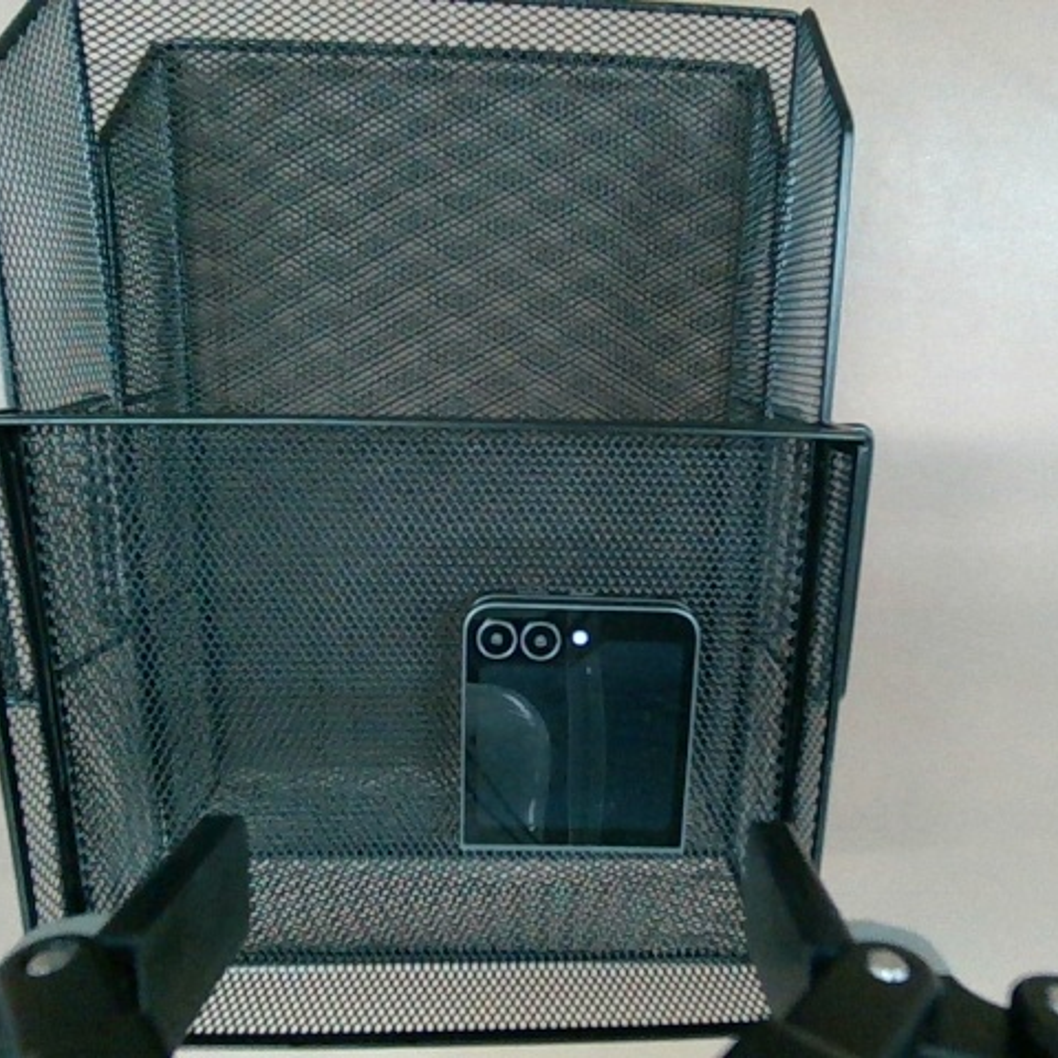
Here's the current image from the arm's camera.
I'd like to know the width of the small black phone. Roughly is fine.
7 centimeters.
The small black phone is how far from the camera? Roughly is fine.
26 centimeters.
